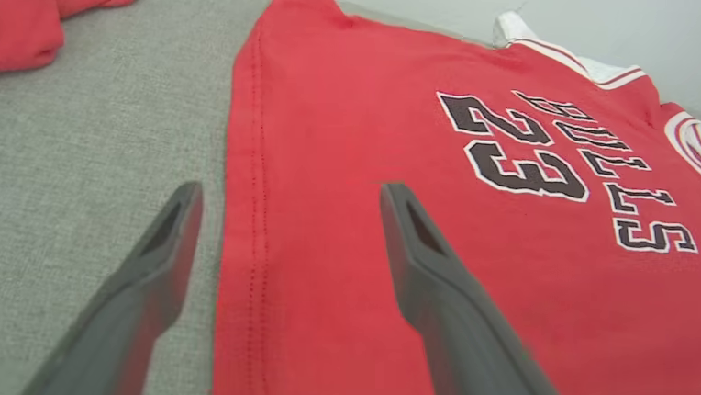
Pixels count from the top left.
Q: Judge whether the jersey at (502, 245) lies more than 0.5 m away from the camera.
A: no
Q: camera to the spot at pixel (618, 86) distance pls
(in m)
A: about 0.433 m
Q: What is the depth value of the spot at pixel (599, 219), in m?
A: about 0.276 m
Q: depth from camera for the spot at pixel (312, 9)
(in m)
A: about 0.306 m
